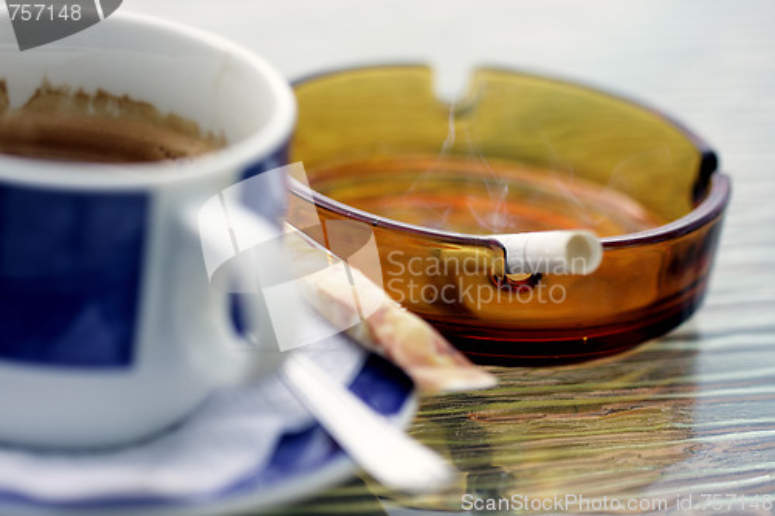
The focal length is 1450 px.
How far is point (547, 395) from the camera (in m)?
0.319
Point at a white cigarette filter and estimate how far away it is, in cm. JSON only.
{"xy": [552, 253], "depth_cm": 29.9}
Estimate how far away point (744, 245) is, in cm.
39.8
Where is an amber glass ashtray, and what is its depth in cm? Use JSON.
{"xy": [512, 191], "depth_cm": 40.9}
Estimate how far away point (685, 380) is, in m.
0.331
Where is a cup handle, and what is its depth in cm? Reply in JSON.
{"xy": [251, 284], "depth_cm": 25.2}
